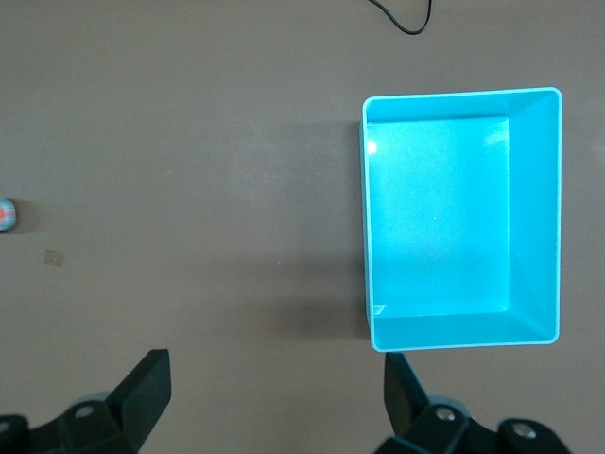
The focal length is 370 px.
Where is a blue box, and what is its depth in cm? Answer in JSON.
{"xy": [460, 167], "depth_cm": 54.2}
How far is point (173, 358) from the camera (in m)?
0.58
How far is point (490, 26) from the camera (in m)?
0.53
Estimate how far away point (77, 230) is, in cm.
56.1
